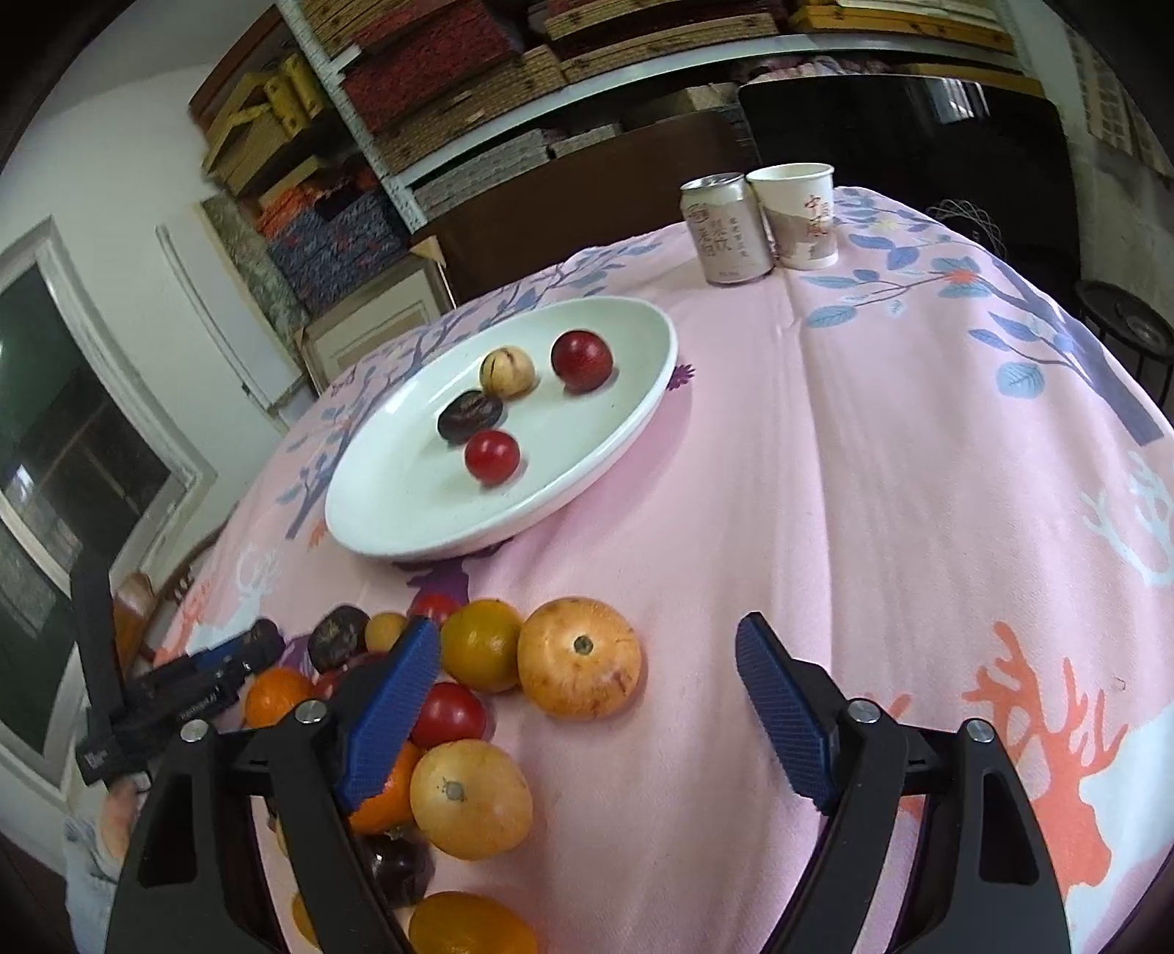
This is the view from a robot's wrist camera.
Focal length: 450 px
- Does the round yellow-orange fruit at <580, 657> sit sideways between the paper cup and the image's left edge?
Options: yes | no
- yes
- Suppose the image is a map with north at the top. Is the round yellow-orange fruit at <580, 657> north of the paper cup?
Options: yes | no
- no
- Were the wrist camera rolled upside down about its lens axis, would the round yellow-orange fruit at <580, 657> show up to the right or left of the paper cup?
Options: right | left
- right
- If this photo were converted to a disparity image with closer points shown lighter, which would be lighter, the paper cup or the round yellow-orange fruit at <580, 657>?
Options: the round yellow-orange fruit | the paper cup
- the round yellow-orange fruit
